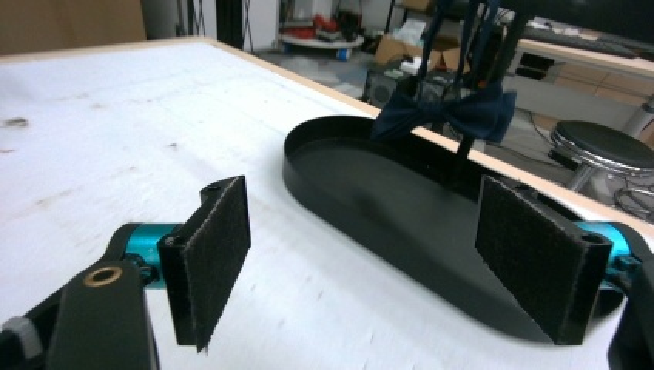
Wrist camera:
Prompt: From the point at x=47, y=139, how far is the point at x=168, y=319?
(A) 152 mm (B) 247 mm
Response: B

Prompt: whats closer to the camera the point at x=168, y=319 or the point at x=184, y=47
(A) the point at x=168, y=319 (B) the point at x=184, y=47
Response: A

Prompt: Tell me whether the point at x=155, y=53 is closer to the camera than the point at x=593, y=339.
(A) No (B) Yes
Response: A

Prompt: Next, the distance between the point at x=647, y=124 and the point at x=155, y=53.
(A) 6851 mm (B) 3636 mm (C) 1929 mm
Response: C

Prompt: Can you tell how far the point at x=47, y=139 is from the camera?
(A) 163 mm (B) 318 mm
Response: B

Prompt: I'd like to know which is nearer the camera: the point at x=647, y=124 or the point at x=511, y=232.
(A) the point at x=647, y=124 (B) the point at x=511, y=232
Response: B

